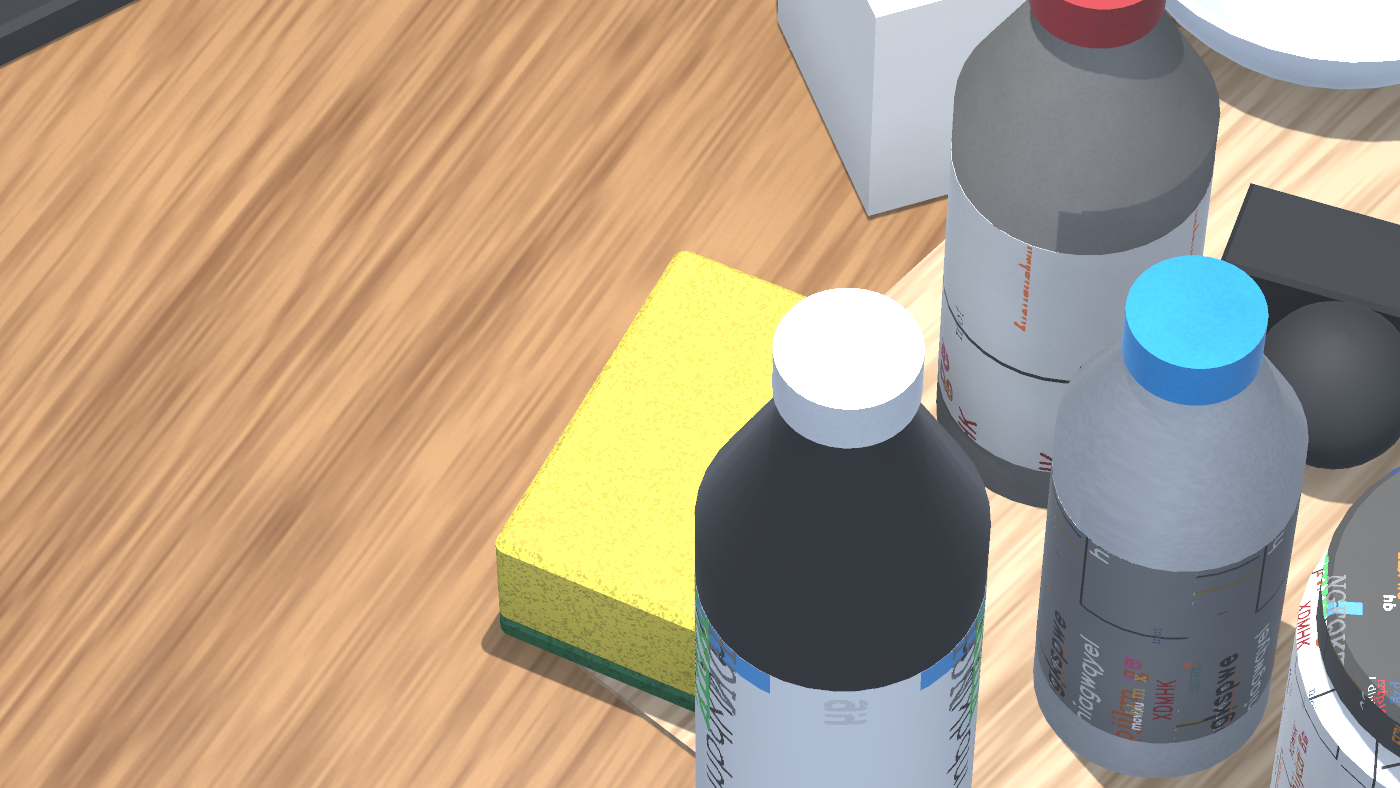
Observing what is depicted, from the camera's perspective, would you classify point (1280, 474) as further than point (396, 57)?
No

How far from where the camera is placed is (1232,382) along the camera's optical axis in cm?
108.6

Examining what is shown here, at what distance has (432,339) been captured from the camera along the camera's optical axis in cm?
126.2

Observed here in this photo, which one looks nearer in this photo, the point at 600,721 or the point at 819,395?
the point at 819,395

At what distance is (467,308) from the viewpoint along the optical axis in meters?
1.268

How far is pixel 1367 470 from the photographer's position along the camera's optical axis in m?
1.236

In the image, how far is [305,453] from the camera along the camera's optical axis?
1.242 meters

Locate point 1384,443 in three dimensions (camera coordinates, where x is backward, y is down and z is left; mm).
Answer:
(-1217, 12, -161)

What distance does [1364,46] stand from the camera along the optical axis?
1.309 m

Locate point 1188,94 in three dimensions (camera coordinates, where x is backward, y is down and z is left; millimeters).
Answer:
(-1138, -66, -108)

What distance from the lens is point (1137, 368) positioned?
42.89 inches

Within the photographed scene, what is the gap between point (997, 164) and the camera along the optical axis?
3.742ft

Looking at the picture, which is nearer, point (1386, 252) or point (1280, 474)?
point (1280, 474)

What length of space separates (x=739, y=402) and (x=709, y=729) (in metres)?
0.119

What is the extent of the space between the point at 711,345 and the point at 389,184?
0.392ft

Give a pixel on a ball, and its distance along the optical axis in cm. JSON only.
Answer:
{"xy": [1341, 379], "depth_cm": 120.6}

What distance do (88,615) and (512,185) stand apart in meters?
0.161

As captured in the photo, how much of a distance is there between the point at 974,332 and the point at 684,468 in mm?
74
